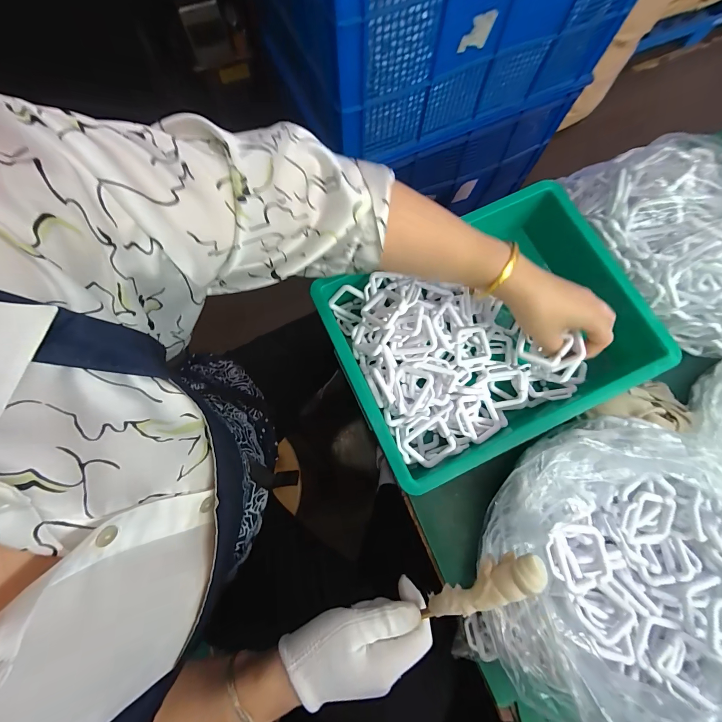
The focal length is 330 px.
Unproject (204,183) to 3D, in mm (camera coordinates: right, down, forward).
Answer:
(-96, -108, 204)

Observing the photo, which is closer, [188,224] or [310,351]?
[188,224]

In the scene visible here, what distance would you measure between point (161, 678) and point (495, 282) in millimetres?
392

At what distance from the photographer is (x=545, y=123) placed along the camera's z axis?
1048 mm

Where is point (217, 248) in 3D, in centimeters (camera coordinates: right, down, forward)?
(-9.6, -7.6, 22.4)

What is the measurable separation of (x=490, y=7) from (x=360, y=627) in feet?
3.40

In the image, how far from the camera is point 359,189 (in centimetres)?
26.8

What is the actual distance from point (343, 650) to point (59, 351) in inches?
11.25

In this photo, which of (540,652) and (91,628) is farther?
(540,652)

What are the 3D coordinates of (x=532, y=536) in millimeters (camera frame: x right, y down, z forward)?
(149, 152, 288)

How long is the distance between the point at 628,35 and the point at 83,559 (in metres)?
2.02

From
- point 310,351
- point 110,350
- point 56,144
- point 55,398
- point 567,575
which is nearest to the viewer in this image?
point 56,144

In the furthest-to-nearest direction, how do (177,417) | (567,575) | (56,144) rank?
(567,575) > (177,417) > (56,144)

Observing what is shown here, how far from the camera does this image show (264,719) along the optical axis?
0.871 ft

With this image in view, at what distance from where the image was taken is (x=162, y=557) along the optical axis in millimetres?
221

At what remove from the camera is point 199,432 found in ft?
0.82

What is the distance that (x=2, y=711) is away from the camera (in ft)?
0.49

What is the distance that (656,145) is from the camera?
40.8 cm

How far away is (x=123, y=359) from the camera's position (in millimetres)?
207

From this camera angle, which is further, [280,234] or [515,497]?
[515,497]

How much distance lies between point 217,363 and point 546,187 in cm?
56.2

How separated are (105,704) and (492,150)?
4.406ft

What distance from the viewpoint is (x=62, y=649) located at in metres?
0.17
